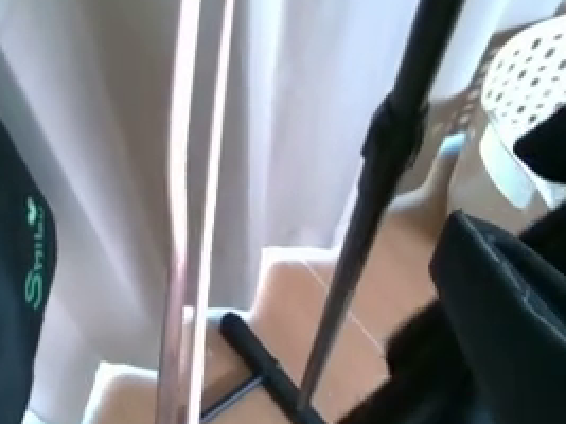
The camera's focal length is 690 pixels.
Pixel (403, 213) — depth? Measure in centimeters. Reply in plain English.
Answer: The estimated depth of pixel (403, 213) from the camera is 137.6 centimetres.
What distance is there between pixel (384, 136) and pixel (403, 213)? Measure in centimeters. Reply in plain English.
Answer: The direct distance between pixel (384, 136) and pixel (403, 213) works out to 93.5 centimetres.
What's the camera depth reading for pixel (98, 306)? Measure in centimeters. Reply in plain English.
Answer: Looking through the camera, pixel (98, 306) is about 88.5 centimetres away.
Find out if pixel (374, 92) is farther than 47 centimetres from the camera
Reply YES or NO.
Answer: YES
